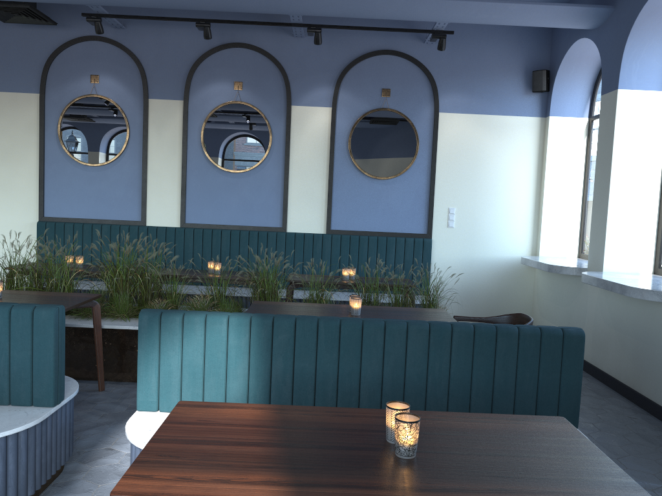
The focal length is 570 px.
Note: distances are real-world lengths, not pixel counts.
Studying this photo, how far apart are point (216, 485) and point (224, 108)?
19.5 feet

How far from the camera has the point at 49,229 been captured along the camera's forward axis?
6.93m

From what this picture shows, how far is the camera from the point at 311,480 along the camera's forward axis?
5.17ft

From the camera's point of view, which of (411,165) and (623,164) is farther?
(411,165)

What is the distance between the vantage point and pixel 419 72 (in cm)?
689

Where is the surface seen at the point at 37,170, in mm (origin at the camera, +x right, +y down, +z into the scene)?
(-3554, -944, 6950)

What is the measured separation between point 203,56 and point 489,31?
3.43 meters

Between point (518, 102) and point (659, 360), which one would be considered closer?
point (659, 360)

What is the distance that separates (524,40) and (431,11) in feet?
6.44

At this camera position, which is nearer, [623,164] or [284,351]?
[284,351]

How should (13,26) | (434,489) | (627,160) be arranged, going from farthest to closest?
(13,26) > (627,160) > (434,489)

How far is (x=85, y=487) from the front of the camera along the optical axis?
2950 millimetres

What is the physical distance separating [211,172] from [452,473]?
5.83 meters

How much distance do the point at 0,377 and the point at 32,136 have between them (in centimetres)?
498

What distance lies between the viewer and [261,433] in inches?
74.0

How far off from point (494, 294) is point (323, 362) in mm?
4766

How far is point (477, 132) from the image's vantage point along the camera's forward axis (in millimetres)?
6954

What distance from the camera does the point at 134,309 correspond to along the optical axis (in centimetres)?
500

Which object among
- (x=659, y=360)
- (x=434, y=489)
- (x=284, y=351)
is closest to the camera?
(x=434, y=489)

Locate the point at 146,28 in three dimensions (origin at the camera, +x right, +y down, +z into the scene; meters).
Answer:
(-2.20, -2.62, 6.83)

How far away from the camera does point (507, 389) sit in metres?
2.83

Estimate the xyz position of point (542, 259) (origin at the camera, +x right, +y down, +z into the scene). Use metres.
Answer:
(2.36, 0.13, 6.41)

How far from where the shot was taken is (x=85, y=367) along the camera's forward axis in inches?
182
